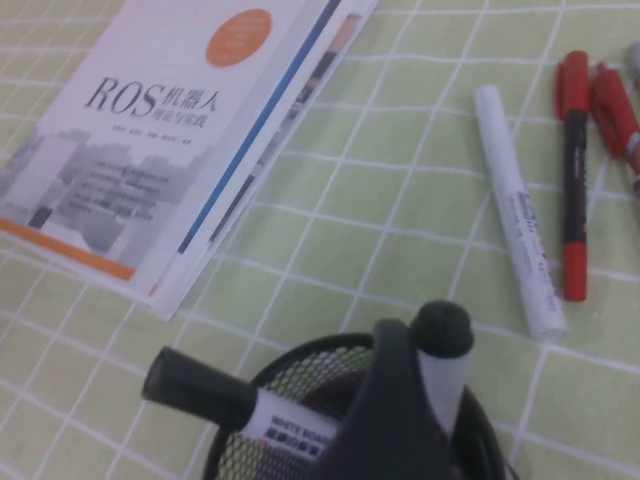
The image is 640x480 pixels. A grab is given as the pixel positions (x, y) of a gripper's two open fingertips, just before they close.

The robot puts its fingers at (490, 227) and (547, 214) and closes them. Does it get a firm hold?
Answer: Yes

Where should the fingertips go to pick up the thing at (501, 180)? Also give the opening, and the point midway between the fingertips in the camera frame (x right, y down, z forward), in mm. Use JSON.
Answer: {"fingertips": [[476, 211], [551, 192]], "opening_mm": 36, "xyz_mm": [100, -22, 300]}

